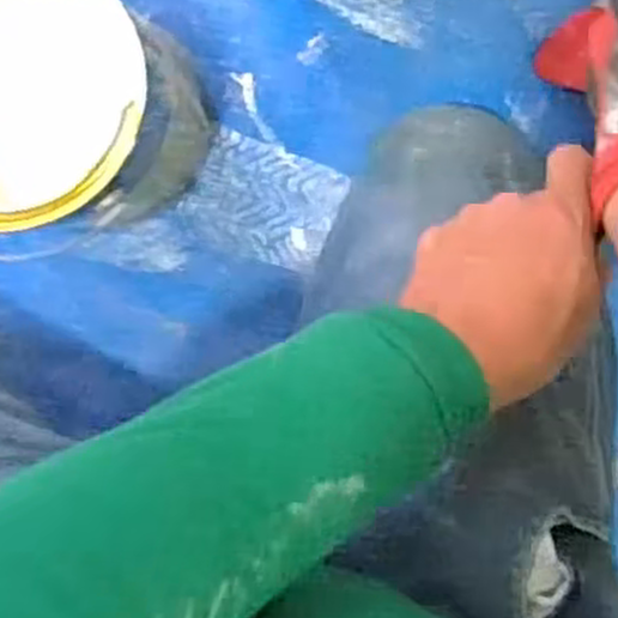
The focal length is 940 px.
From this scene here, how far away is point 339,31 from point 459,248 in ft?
1.180

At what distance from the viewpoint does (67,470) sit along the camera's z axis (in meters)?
0.292

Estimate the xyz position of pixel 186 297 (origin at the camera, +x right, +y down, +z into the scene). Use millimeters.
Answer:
(-94, -12, 771)

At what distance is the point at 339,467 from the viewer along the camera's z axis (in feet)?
1.106

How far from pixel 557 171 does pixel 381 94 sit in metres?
0.318

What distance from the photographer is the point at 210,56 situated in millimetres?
736

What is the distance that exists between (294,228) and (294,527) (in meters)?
0.443

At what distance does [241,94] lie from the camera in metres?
0.741

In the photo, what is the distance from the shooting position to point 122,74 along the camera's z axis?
21.51 inches

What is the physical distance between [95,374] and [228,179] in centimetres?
17.6

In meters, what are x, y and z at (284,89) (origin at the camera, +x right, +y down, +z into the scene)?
(-0.019, -0.174, 0.739)

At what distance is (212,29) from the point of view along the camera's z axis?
2.407 feet

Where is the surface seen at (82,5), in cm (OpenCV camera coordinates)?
(-12.9, -17.5, 54.5)

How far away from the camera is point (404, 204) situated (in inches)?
22.51

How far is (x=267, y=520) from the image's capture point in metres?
0.320

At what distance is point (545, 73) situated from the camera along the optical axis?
2.309ft
